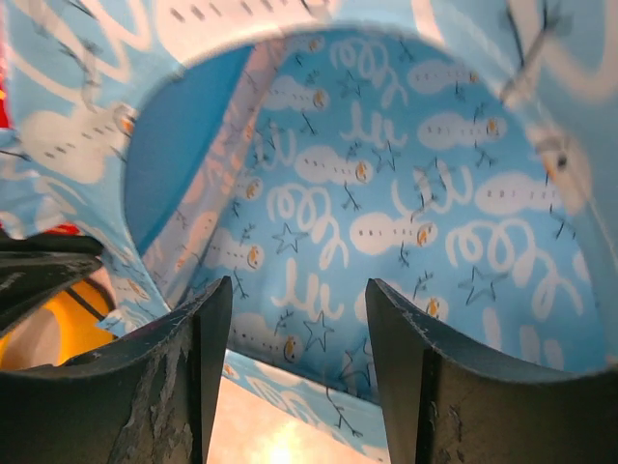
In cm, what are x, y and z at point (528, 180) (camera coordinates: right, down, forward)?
(14.5, -3.6, 24.8)

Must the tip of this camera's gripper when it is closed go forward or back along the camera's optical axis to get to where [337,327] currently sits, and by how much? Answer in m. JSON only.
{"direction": "forward", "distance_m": 0.105}

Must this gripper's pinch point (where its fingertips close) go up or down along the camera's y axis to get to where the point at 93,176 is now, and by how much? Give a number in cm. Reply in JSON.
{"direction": "up", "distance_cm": 4.5}

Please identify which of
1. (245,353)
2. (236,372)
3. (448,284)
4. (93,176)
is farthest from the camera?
(245,353)

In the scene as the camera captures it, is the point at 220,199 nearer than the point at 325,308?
No

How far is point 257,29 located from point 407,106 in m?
0.223

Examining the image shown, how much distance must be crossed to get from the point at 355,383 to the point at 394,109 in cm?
20.9

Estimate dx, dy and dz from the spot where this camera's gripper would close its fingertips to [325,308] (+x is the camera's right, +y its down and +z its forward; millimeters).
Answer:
(15, 31, 115)

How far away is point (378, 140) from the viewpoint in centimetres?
30.1

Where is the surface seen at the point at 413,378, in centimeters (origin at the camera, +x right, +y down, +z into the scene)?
(2.4, 3.3, 8.7)

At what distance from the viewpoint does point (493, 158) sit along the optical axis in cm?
26.4

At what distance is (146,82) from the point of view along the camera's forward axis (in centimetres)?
12.7

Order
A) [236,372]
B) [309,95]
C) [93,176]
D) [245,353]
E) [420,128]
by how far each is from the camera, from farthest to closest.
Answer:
[309,95], [420,128], [245,353], [236,372], [93,176]

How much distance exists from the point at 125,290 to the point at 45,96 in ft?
0.427

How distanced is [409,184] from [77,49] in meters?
0.216

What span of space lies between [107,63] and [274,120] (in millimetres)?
210

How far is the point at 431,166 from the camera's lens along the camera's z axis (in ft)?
0.911

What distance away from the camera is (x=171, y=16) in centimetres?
10.9

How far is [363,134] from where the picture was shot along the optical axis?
12.07 inches

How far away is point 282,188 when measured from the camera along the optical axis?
30.9 centimetres

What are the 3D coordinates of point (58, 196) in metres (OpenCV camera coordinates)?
(-0.119, -0.018, 0.178)

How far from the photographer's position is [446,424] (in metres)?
0.068

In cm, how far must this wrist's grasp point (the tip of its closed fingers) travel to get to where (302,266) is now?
13.1

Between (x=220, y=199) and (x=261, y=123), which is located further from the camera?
(x=261, y=123)

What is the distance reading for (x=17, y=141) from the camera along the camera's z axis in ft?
0.508

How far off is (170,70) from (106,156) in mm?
53

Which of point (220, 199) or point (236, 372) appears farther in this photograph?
point (220, 199)
